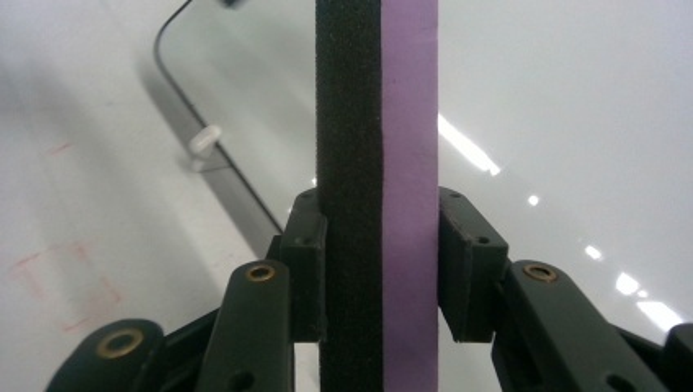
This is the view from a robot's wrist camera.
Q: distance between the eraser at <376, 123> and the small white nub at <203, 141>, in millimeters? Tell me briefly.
Just about 180 millimetres.
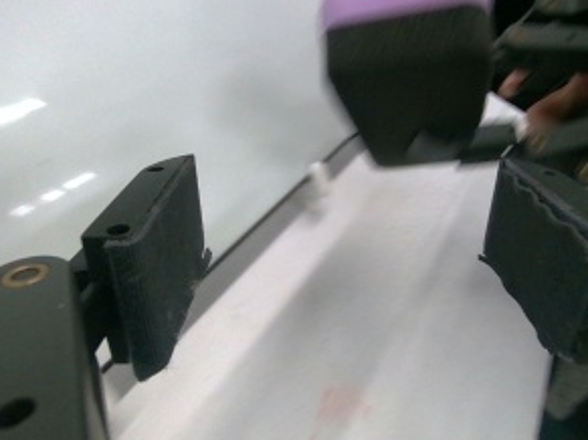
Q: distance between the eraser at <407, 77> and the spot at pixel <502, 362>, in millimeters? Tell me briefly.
Just about 212 millimetres.
